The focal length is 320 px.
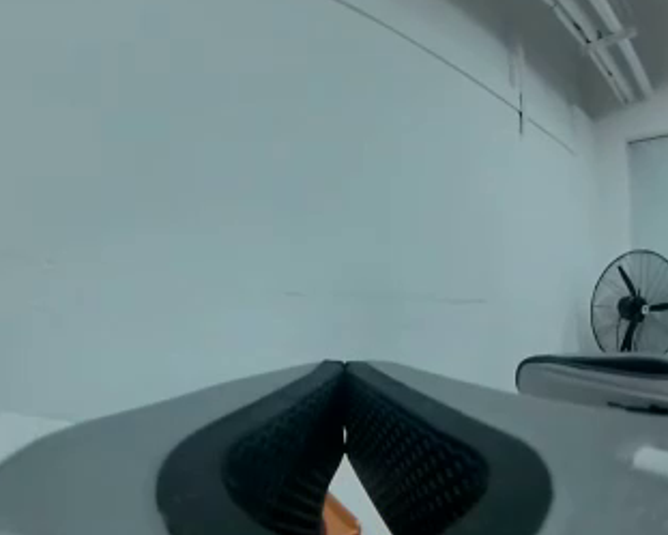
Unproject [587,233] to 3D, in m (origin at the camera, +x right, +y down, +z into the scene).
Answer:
(2.079, -0.208, 2.251)

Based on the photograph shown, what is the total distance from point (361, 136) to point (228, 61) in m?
0.525

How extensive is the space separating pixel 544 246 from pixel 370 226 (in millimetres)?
1375

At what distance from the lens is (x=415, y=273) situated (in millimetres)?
1253

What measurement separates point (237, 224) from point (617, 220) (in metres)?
3.061

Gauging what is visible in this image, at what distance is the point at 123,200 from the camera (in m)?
0.747

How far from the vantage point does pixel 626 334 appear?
1855mm

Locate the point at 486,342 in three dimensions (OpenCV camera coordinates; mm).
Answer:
(743, 389, 1525)

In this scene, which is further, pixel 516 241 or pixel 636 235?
pixel 636 235

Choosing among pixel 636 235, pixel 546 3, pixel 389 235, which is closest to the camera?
pixel 389 235

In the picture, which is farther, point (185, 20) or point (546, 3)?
point (546, 3)

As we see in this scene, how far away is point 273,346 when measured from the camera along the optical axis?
980mm

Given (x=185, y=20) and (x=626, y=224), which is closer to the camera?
(x=185, y=20)

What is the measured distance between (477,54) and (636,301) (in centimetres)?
202.0

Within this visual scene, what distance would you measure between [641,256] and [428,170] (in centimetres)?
194.9

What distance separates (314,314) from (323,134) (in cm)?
59.6

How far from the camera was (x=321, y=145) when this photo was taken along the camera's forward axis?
101.7 cm

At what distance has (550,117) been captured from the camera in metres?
1.923

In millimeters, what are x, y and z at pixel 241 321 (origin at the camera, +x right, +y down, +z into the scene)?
(-264, 158, 928)

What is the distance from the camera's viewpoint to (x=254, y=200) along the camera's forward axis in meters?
0.922

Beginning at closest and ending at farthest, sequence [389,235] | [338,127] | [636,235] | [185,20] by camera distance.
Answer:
1. [185,20]
2. [338,127]
3. [389,235]
4. [636,235]

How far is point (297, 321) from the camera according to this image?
3.324 ft

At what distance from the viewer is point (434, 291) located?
1.316 metres
